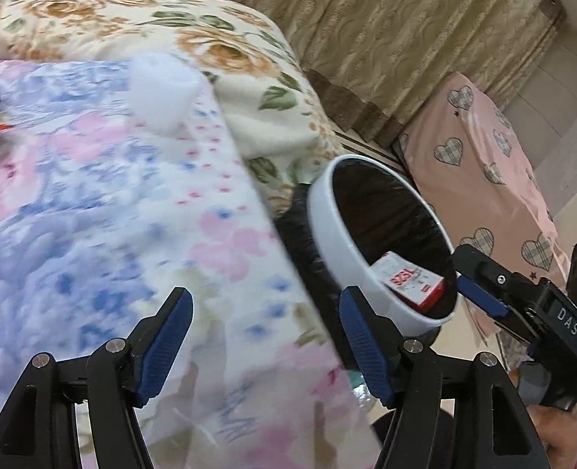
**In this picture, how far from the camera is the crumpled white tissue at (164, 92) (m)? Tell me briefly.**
Depth: 0.192m.

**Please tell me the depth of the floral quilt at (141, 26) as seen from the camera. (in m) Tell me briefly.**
Close to 0.312m.

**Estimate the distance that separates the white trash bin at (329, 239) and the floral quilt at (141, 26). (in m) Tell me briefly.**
That's roughly 0.442m.

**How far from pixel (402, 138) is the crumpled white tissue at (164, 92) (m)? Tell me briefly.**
Roughly 1.913m.

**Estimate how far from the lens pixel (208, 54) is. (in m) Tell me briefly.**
0.345m.

